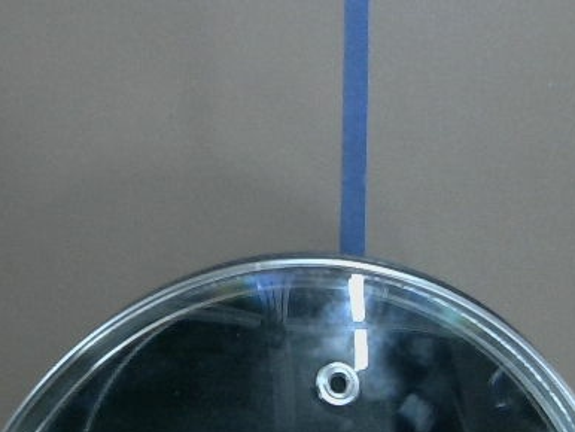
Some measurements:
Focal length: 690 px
distance camera to the spot at pixel (346,143) (m): 0.271
estimated depth of the spot at pixel (213,46) (m): 0.268
the spot at pixel (6,164) → the spot at pixel (346,143) length (m): 0.128
the spot at pixel (279,37) range from camera (m): 0.271
the spot at pixel (423,245) to the spot at pixel (279,37) straight line (m): 0.099
distance from camera to the spot at pixel (529,326) (m): 0.275
